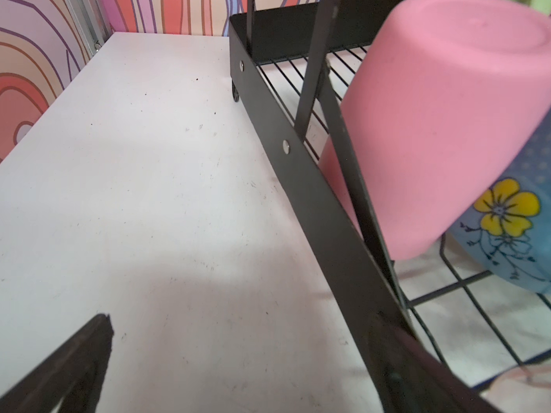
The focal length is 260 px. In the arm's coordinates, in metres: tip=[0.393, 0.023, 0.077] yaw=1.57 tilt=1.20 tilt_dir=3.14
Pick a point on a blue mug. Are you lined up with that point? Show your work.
Blue mug: at (535, 229)
Going straight down, the gripper lands at: (237, 367)
Gap right in the image ≈ 0.138 m
Gap up in the image ≈ 0.038 m
Image right, in the arm's axes = (cos(yaw), sin(yaw)) = (cos(1.57), sin(1.57)) = (0.001, 1.000)
Image up, in the arm's axes = (-sin(yaw), cos(yaw)) = (-1.000, 0.001)
Move = gap right × image right + gap up × image up = 0.138 × (0.001, 1.000) + 0.038 × (-1.000, 0.001) = (-0.038, 0.138) m
Target = tip + move = (0.393, 0.023) + (-0.038, 0.138) = (0.355, 0.161) m
Length of the move = √((-0.038)² + 0.138²) = 0.143 m
Lined up (within 0.02 m)? 0.143 ≥ 0.02, so no
